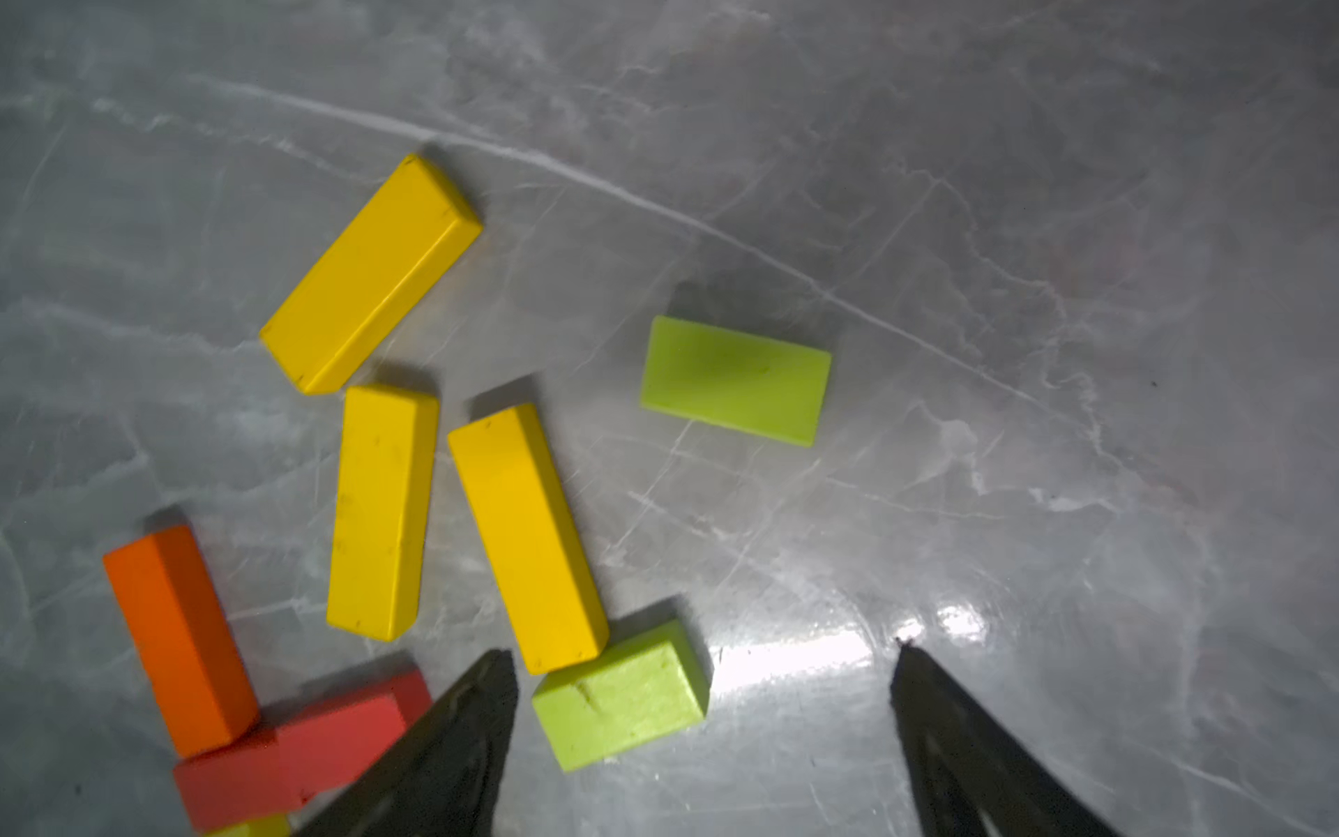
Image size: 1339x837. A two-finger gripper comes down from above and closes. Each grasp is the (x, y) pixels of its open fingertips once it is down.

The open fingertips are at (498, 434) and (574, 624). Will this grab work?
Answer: No

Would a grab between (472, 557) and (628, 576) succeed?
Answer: Yes

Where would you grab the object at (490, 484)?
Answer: [[478, 555], [598, 513]]

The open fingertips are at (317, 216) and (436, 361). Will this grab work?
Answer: Yes

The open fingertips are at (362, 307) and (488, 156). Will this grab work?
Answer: No

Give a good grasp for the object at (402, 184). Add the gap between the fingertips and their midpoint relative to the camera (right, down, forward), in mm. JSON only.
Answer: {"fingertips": [[335, 229], [425, 338]], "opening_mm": 55, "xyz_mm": [-123, -46, 187]}

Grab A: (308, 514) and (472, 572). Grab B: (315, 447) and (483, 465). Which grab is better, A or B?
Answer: A

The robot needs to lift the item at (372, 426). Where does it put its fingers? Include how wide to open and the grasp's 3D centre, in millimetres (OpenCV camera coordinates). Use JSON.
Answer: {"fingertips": [[334, 492], [449, 522]], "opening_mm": 54, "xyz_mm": [-123, 38, 194]}

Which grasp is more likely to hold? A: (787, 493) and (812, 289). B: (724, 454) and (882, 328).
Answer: A

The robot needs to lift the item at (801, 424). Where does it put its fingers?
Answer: [[718, 454], [748, 301]]

